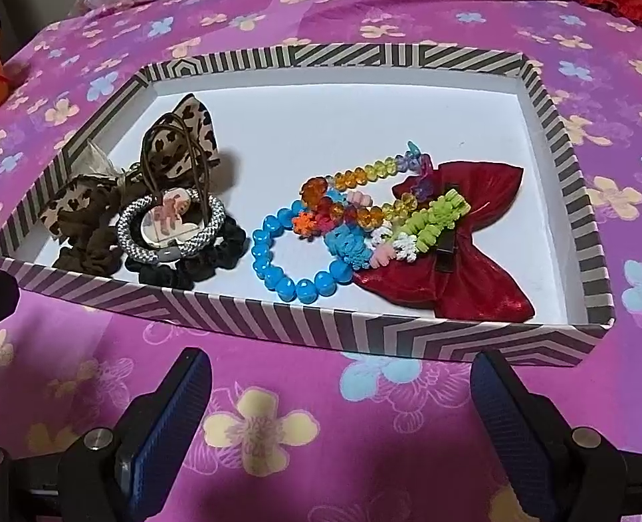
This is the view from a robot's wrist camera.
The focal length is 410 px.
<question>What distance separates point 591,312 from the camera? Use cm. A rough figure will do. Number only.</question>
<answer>14</answer>
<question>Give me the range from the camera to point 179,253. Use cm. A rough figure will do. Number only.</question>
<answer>19</answer>
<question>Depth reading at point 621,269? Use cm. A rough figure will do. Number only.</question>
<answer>17</answer>
